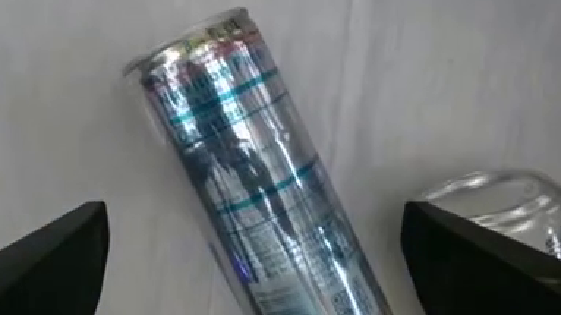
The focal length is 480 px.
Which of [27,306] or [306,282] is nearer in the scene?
[27,306]

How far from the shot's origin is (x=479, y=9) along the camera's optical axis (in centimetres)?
22.7

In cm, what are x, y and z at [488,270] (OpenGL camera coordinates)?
(3.5, -1.9, -8.6)

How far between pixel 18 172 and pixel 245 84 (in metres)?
0.107

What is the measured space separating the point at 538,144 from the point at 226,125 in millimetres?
159

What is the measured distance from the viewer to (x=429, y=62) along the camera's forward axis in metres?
0.224

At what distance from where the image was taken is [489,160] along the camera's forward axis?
234 millimetres

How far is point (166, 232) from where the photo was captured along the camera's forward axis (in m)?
0.203

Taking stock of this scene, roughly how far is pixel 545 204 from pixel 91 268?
6.82 inches

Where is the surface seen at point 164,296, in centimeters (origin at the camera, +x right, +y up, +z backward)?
(-5.1, -6.2, -20.6)

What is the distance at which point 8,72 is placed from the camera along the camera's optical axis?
0.183 metres

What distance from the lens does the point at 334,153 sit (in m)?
0.217

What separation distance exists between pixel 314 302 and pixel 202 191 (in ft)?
0.183

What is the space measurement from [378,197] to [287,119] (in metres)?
0.076

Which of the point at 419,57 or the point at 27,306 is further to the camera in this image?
the point at 419,57

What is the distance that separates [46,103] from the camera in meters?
0.188

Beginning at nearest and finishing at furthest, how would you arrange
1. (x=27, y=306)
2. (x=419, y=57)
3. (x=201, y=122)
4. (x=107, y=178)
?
(x=27, y=306), (x=201, y=122), (x=107, y=178), (x=419, y=57)

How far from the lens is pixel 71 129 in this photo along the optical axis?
0.191 metres

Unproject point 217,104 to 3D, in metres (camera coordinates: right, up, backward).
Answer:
(-0.021, 0.017, -0.157)

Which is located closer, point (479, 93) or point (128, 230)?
point (128, 230)

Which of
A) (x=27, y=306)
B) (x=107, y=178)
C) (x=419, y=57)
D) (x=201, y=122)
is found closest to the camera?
(x=27, y=306)

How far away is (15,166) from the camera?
7.36 inches

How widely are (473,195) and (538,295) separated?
0.474 feet
